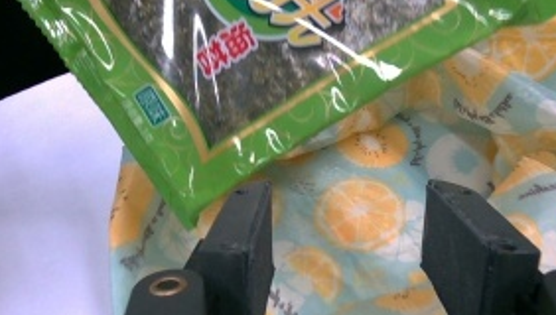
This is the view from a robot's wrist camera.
### Pick the nearer of the point at (470, 164) and the point at (549, 280).
the point at (549, 280)

### Could you work out the distance between the point at (184, 191) and the point at (69, 148)?
approximately 192mm

### Compute the depth of the point at (85, 239) in camera coordinates.
approximately 254mm

### Estimate, in the real 3D scene, the distance from the point at (85, 239) to the point at (277, 132).
approximately 163mm

### Let me know whether the point at (184, 191) is farther from the camera than 300mm.
no

### Can you tell how much farther the camera is from the point at (69, 148) than from the point at (277, 132)?
approximately 159mm

### how far the point at (470, 164) from the point at (375, 207)
approximately 68mm

